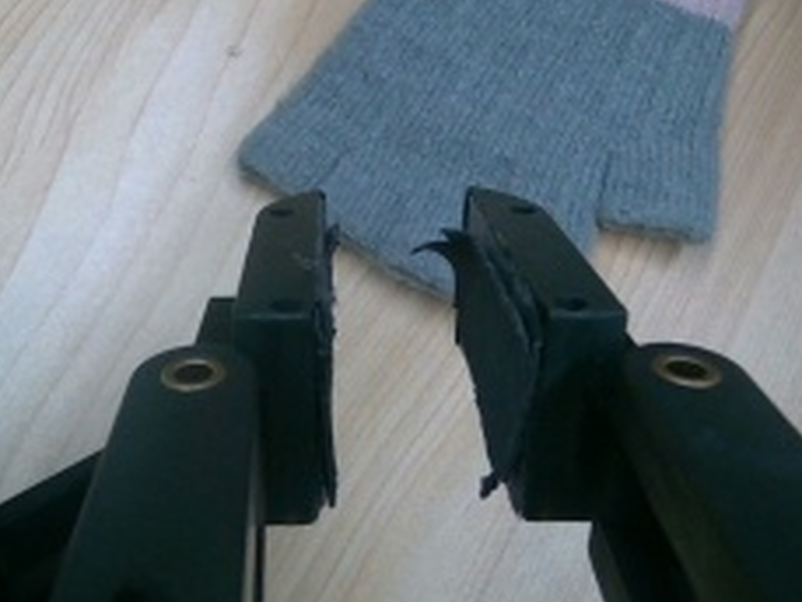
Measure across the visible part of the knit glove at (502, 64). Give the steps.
True size ≈ 10.5 cm
Edges: (343, 35), (718, 105)
Size in pixels = sqrt((718 - 343)^2 + (105 - 35)^2) = 381 px
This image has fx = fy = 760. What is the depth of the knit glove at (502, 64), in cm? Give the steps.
Depth = focal length * true size / size in pixels = 760 * 10.5 / 381 = 20.9 cm
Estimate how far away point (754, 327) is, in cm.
19.1
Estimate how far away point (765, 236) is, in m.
0.20
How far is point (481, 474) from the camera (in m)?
0.17
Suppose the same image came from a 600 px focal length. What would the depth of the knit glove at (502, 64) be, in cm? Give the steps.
Depth = focal length * true size / size in pixels = 600 * 10.5 / 381 = 16.5 cm
